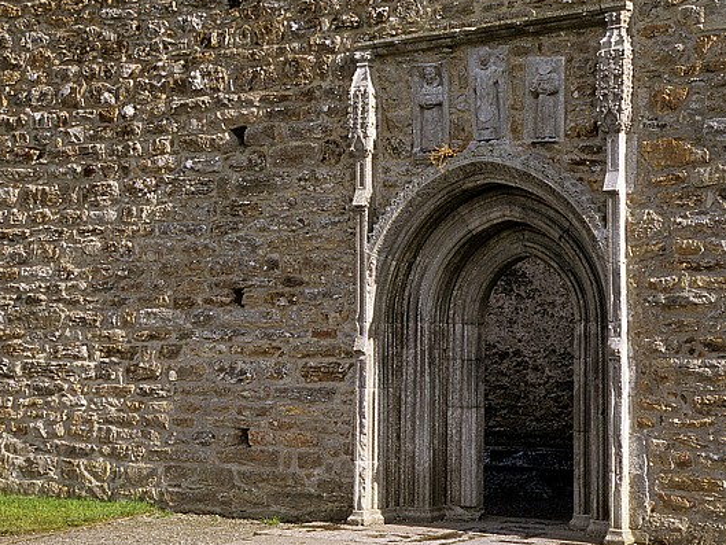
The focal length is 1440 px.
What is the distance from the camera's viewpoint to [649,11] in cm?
795

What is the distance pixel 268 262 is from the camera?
30.4ft

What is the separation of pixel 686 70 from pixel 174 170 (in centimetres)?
356

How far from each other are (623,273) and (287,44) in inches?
109

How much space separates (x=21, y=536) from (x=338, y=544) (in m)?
2.11

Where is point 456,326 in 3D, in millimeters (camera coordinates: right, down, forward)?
(584, 335, 8997)

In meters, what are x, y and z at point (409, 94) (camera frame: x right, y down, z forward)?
(0.28, -1.09, 8.78)

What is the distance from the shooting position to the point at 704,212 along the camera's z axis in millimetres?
7742

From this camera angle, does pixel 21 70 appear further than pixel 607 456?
Yes

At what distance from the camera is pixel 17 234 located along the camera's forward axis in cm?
1033

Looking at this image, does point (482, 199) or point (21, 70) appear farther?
point (21, 70)

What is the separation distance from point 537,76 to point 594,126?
1.53 ft

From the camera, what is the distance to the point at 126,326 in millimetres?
9819

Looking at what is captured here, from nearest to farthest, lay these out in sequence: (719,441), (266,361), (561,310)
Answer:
(719,441) → (266,361) → (561,310)

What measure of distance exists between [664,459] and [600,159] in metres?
1.70

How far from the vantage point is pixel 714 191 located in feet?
25.3

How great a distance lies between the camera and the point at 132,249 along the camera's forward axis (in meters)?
9.82

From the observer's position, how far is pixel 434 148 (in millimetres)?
8646

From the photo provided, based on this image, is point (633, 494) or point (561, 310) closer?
point (633, 494)

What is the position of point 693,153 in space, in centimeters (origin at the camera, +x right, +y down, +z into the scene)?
(180, -65, 779)

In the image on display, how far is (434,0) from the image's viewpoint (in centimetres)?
873

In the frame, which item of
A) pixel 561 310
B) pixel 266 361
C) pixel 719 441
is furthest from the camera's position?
pixel 561 310

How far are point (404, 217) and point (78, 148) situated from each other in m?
2.65
